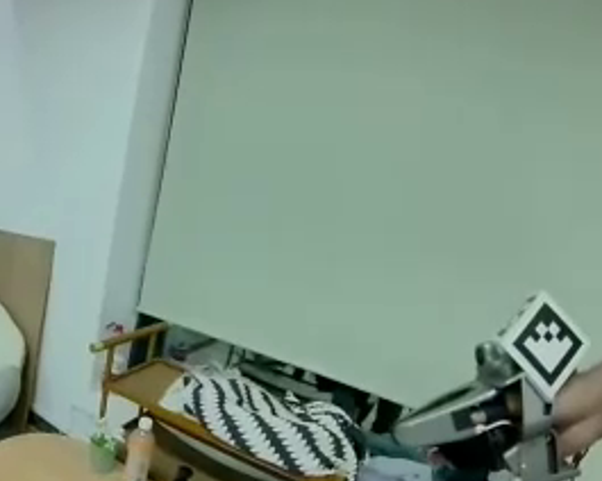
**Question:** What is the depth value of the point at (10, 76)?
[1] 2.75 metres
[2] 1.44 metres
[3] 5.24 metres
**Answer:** [2] 1.44 metres

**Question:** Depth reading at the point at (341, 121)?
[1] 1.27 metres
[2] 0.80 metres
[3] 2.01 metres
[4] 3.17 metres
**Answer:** [1] 1.27 metres

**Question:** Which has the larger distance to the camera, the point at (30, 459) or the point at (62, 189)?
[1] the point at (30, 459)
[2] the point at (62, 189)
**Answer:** [2] the point at (62, 189)

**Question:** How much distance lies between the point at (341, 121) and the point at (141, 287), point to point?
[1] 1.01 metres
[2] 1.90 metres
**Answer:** [1] 1.01 metres

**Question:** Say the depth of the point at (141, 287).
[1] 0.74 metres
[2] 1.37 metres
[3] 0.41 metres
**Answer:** [2] 1.37 metres

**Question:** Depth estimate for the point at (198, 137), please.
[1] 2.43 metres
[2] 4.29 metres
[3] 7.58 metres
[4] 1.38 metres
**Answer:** [4] 1.38 metres

